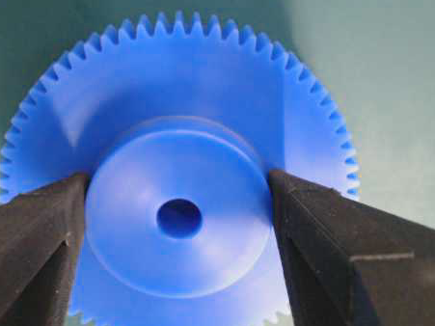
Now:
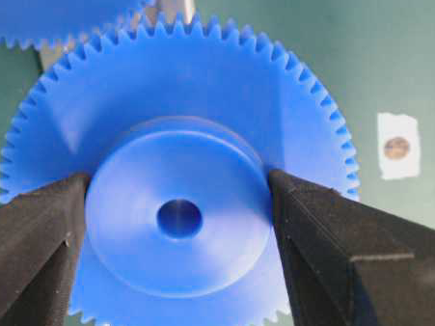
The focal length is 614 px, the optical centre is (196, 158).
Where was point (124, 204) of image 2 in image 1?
moved
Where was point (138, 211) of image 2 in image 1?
moved
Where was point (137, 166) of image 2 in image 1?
moved
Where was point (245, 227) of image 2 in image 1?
moved
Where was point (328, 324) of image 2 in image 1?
on the gripper
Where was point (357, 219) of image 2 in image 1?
on the gripper
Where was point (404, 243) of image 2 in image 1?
on the gripper
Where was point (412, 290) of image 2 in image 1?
on the gripper
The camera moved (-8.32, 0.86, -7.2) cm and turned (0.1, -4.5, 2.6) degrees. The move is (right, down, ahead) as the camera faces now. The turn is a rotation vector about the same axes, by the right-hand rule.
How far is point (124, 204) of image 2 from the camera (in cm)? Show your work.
Match in image 1: it moved, so can't triangulate
Depth by eye ≈ 15.5 cm
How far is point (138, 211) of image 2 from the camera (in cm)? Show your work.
Match in image 1: it moved, so can't triangulate
Depth by eye ≈ 15.5 cm
